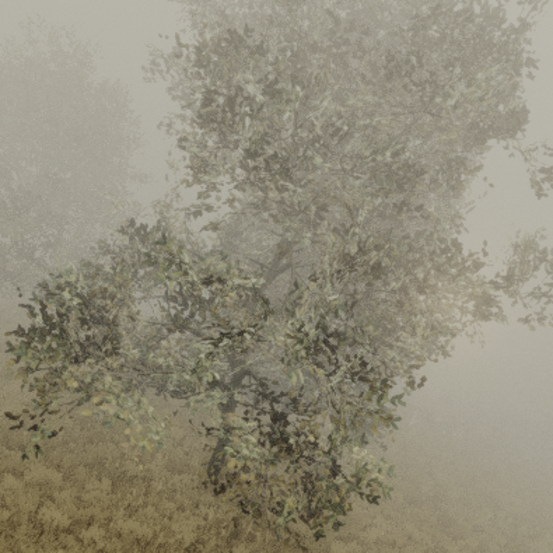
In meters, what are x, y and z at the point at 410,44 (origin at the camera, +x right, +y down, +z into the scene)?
(2.90, -5.04, 9.29)

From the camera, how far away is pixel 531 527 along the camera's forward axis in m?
18.8

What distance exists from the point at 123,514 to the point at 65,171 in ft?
71.1

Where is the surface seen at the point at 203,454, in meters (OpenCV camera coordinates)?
(-2.40, 5.83, 15.34)

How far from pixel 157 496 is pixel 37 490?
256cm

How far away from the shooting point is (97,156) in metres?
25.6

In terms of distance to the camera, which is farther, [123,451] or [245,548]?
[123,451]

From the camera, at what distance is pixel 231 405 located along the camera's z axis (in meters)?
13.2

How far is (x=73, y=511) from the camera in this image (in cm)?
924

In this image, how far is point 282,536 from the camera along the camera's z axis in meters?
10.8

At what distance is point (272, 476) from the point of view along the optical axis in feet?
29.8

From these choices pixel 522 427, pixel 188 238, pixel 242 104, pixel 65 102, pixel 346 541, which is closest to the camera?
pixel 242 104

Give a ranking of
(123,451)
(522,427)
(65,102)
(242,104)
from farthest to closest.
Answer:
(522,427) > (65,102) > (123,451) > (242,104)

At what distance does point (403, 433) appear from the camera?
100ft

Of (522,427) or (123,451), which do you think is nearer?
(123,451)

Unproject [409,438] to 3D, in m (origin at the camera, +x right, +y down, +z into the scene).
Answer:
(8.90, 10.66, 30.37)

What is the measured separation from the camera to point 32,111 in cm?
2393

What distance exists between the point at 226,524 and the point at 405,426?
28486mm

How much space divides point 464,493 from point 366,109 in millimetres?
17763

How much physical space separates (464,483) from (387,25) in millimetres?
21231

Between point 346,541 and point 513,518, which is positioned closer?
point 346,541

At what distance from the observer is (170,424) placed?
985cm
